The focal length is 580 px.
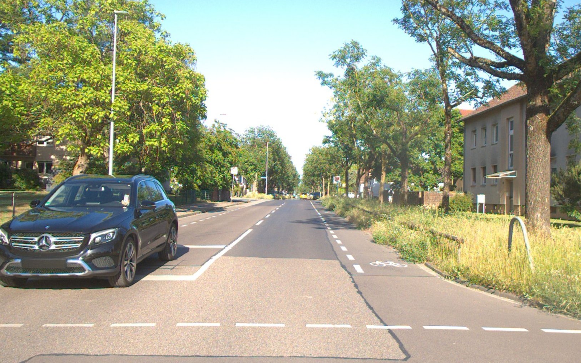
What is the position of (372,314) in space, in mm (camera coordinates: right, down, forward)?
(972, 1489, 6788)

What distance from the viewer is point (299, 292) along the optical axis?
26.5 ft

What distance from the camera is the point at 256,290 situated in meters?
8.25

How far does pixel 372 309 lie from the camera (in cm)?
707

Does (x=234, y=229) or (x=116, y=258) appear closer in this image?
(x=116, y=258)

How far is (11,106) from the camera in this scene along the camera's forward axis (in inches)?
1072

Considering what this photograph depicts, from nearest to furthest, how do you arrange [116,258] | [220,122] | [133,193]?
[116,258] < [133,193] < [220,122]

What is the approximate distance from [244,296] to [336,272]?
2.92 m

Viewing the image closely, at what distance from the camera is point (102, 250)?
27.6 feet

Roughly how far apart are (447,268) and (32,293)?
6.59m

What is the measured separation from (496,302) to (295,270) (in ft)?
12.2

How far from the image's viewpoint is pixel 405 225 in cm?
1644

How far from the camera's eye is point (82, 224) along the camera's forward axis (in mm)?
8332

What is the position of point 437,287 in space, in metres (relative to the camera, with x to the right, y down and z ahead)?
(2.25, 1.55, 8.76)

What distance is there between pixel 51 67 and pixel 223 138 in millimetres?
31058

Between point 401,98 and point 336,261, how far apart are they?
87.0 feet

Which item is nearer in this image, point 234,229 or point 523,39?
point 523,39

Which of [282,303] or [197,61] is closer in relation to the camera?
[282,303]

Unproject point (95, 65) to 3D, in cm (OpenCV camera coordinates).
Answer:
(-841, -479, 2538)

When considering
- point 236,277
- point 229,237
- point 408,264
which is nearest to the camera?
point 236,277

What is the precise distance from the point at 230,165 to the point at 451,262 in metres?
46.7

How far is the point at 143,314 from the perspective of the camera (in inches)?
267

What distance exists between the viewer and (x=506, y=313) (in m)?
6.92
